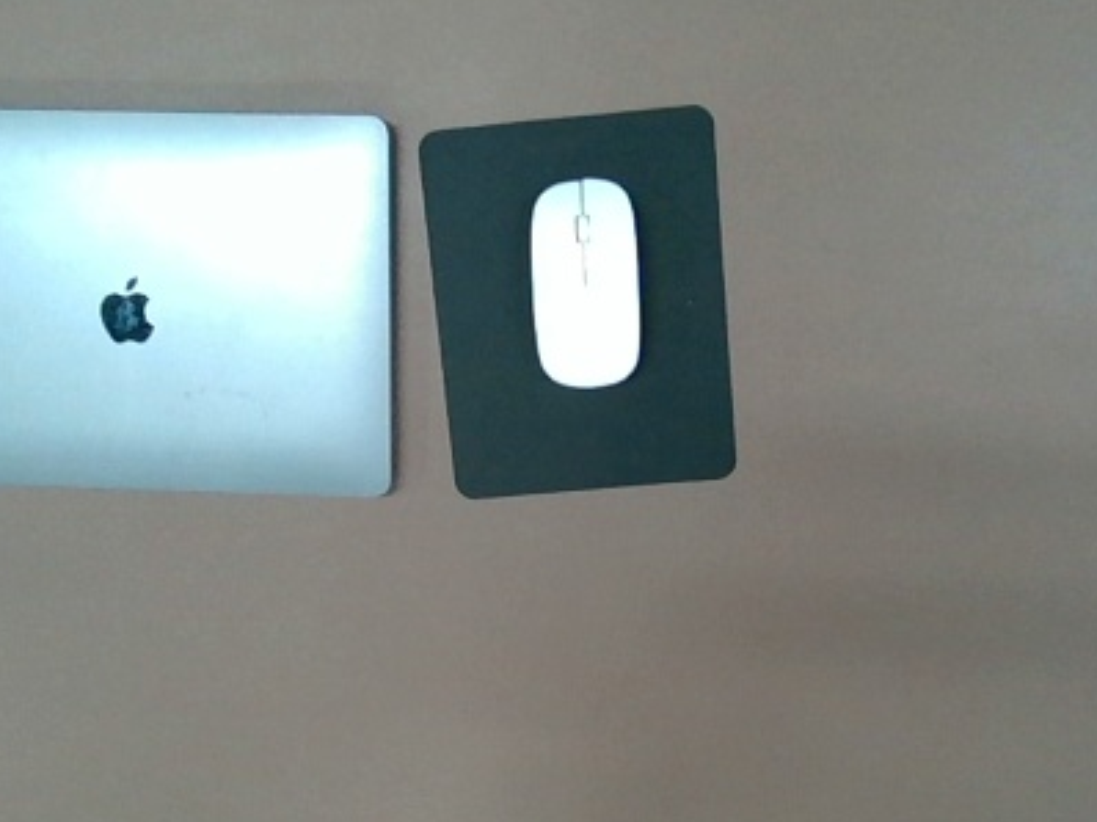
Query: Give me the depth of the mouse at <580, 219>. [centimetres] Roughly is fine. Answer in JSON.
Result: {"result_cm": 59}
Query: Is the mouse at <580, 219> more than 2.5 centimeters in width? Answer in JSON.
Result: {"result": true}
Query: Can you estimate how long the mouse at <580, 219> is? [centimetres] Roughly is fine. Answer in JSON.
Result: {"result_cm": 11}
